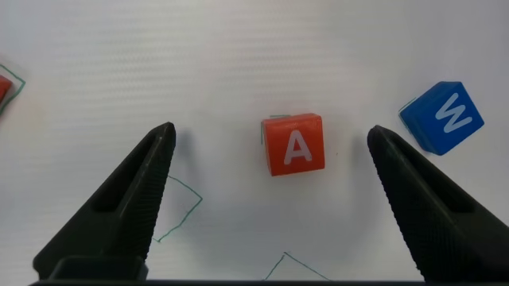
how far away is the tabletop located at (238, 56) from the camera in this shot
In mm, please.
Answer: It's roughly 138 mm from the lens.
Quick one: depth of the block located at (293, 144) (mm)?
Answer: That's 135 mm.
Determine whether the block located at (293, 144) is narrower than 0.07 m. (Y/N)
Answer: Y
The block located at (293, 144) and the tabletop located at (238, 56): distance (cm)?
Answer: Somewhere around 5.5 cm.
